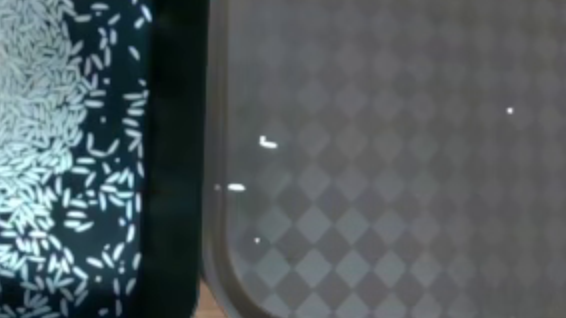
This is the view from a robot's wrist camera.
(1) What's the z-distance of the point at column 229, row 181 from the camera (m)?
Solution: about 0.255 m
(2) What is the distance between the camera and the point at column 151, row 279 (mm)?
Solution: about 231 mm
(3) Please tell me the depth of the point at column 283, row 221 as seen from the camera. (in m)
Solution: about 0.263 m
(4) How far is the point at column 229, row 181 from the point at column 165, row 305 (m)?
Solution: about 0.059 m
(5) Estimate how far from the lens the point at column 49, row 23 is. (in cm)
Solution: about 23.1 cm
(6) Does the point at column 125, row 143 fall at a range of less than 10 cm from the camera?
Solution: no
